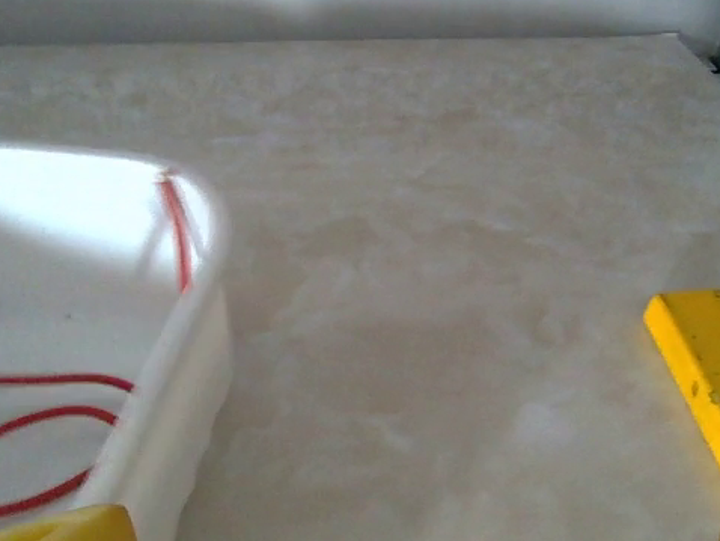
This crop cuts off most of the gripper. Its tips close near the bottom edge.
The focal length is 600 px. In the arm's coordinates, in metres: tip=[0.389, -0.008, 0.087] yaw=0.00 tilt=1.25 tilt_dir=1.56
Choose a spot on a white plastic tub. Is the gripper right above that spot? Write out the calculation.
White plastic tub: pixel (62, 267)
Spot straight below the gripper: below the image
Gap right in the image: about -0.133 m
Gap up in the image: about 0.125 m
Image right, in the arm's axes = (cos(yaw), sin(yaw)) = (cos(0.00), sin(0.00)) = (1.000, 0.000)
Image up, in the arm's axes = (-sin(yaw), cos(yaw)) = (0.000, 1.000)
Move = gap right * image right + gap up * image up = -0.133 * (1.000, 0.000) + 0.125 * (0.000, 1.000) = (-0.133, 0.125) m
Target = tip + move = (0.389, -0.008) + (-0.133, 0.125) = (0.256, 0.117) m
Length of the move = sqrt((-0.133)^2 + 0.125^2) = 0.183 m
Lined up (within 0.02 m)? 0.183 >= 0.02, so no
